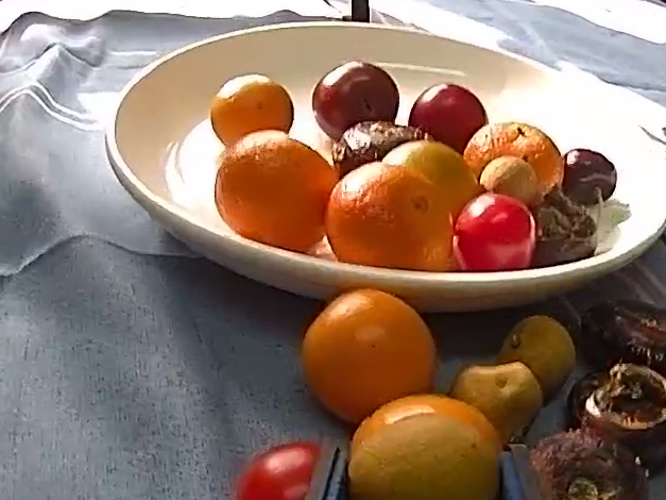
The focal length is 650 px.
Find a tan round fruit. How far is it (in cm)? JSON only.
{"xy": [425, 464], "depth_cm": 11.1}
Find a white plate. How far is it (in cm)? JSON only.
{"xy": [165, 152], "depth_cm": 27.0}
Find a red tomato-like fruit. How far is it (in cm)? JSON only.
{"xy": [495, 229], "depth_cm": 22.3}
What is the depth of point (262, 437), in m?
0.18
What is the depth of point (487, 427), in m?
0.12
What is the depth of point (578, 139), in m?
0.34
